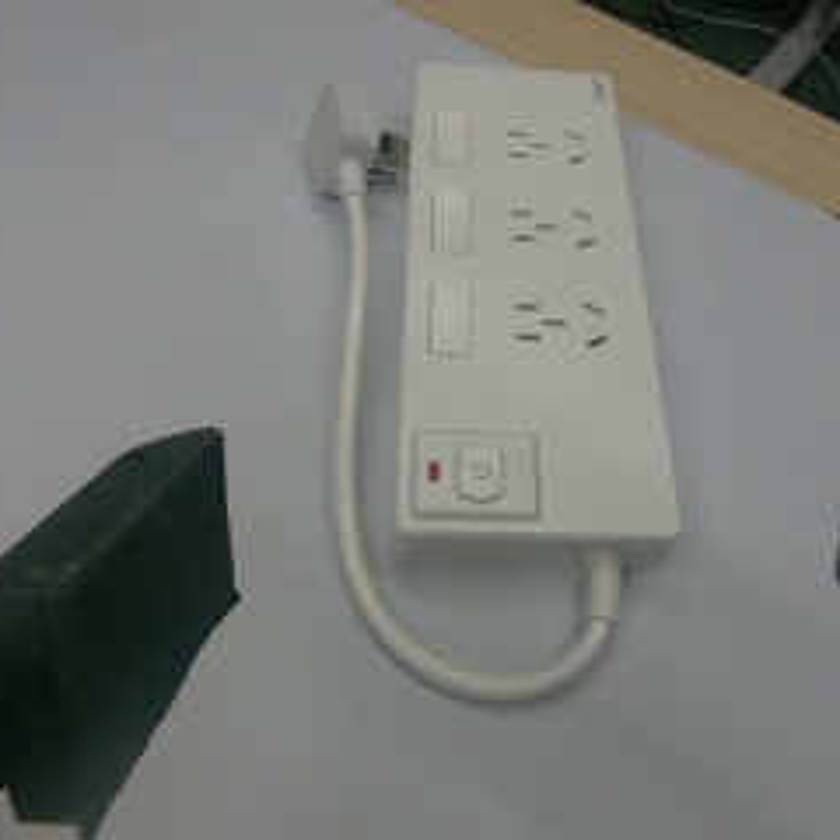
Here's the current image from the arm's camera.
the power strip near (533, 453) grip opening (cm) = 8.3
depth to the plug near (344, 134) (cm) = 28.4
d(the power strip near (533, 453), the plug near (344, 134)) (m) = 0.144
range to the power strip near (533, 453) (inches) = 9.1
